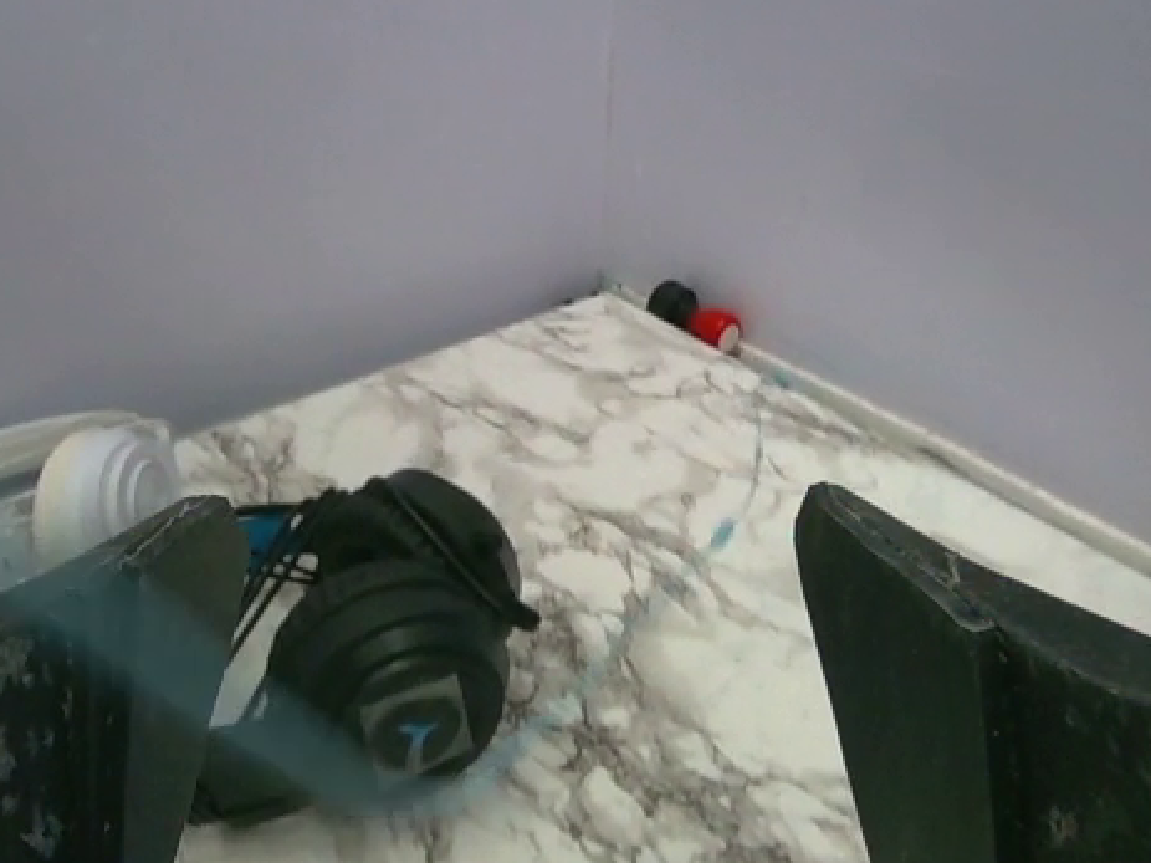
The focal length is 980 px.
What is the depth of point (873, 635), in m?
0.115
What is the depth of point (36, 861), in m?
0.090
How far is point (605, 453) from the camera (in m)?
0.646
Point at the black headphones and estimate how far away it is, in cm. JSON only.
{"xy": [389, 652], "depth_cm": 37.0}
